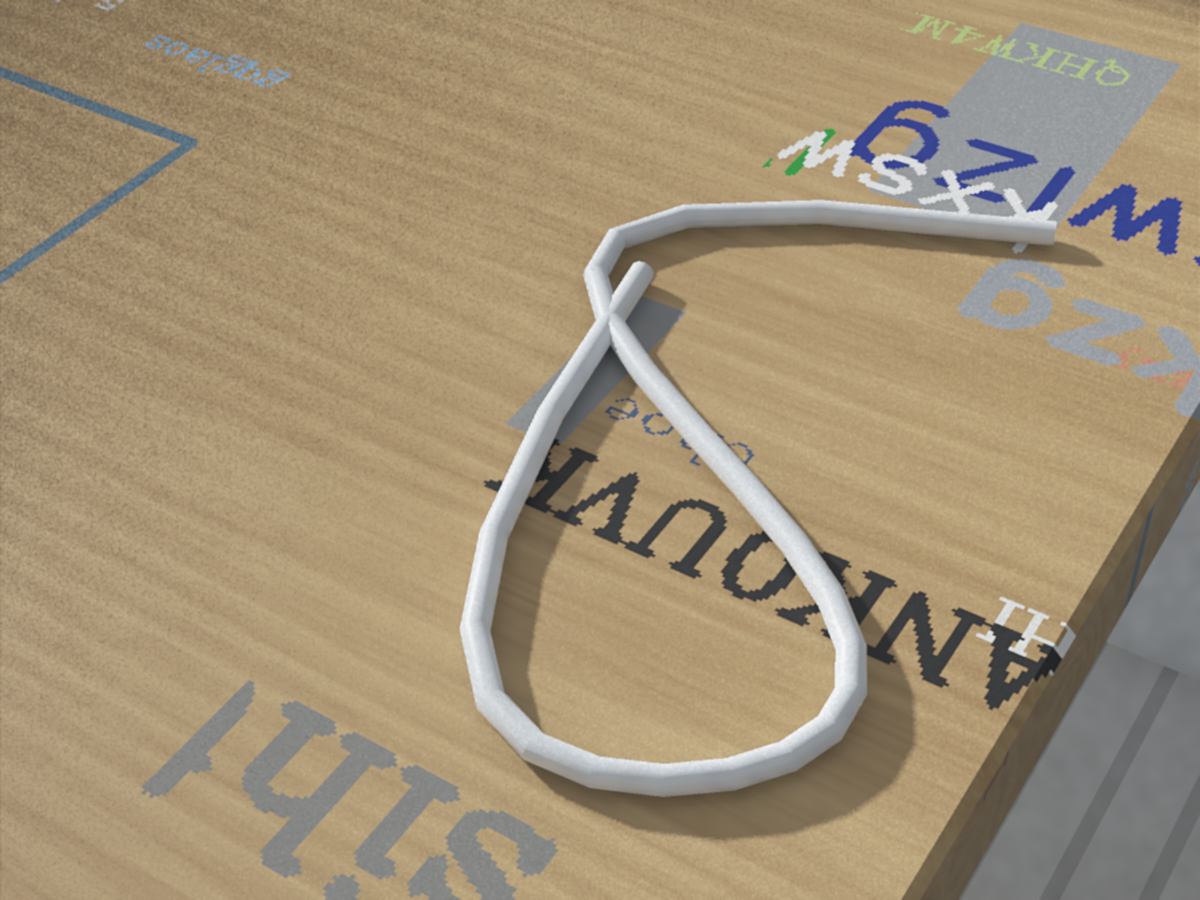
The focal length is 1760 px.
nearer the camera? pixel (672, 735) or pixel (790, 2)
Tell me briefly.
Checking pixel (672, 735) against pixel (790, 2), the one with less depth is pixel (672, 735).
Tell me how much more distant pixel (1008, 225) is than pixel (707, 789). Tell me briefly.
Depth-wise, pixel (1008, 225) exceeds pixel (707, 789) by 4.0 inches.
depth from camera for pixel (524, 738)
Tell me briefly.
In camera coordinates, pixel (524, 738) has a depth of 10.9 inches.
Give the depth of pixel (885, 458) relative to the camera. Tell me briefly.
The distance between the lens and pixel (885, 458) is 12.9 inches.
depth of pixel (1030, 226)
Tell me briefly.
Pixel (1030, 226) appears at a camera distance of 14.6 inches.
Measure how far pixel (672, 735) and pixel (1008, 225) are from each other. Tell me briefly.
Pixel (672, 735) and pixel (1008, 225) are 5.9 inches apart.
